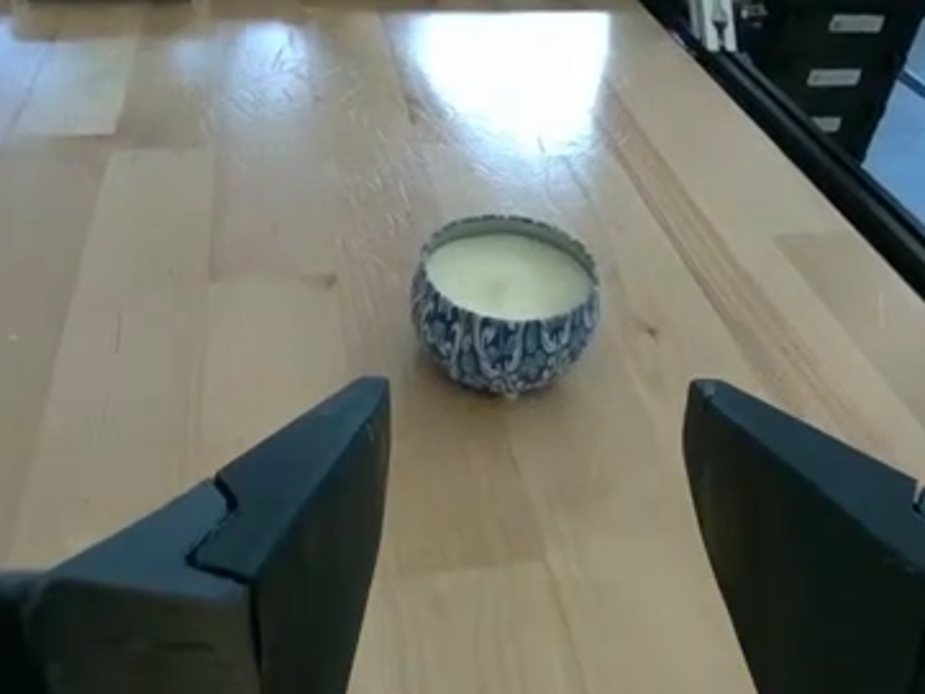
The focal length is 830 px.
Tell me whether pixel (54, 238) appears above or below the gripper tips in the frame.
In the frame, pixel (54, 238) is above the gripper tips.
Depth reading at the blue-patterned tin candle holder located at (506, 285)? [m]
0.272 meters, roughly.
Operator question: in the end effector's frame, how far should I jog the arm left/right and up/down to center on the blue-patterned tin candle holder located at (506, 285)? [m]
Shift 0.005 meters right and 0.042 meters down.
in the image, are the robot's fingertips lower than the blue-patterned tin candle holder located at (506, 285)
Yes.
